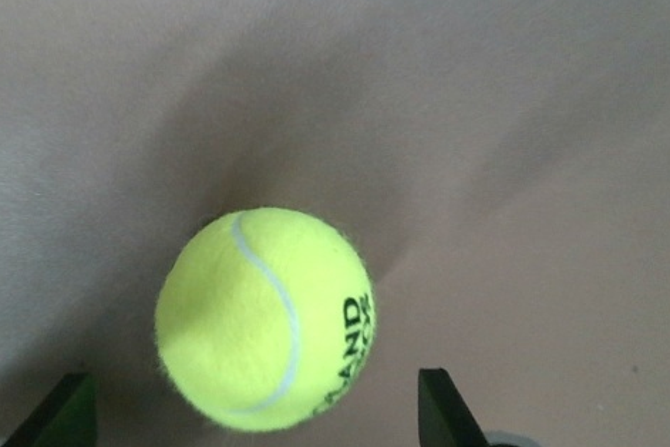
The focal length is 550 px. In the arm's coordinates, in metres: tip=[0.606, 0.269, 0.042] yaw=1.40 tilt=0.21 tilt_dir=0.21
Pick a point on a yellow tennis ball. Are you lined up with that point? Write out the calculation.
Yellow tennis ball: at (266, 312)
Going straight down, the gripper lands at: (257, 380)
Error right in the picture ≈ 0.003 m
Error up in the picture ≈ 0.028 m
Picture right, in the arm's axes = (cos(yaw), sin(yaw)) = (cos(1.40), sin(1.40)) = (0.170, 0.985)
Picture up, in the arm's axes = (-sin(yaw), cos(yaw)) = (-0.985, 0.170)
Move = error right × picture right + error up × picture up = 0.003 × (0.170, 0.985) + 0.028 × (-0.985, 0.170) = (-0.027, 0.008) m
Target = tip + move = (0.606, 0.269) + (-0.027, 0.008) = (0.579, 0.277) m
Length of the move = √((-0.027)² + 0.008²) = 0.028 m
Lined up (within 0.02 m)? 0.028 ≥ 0.02, so no
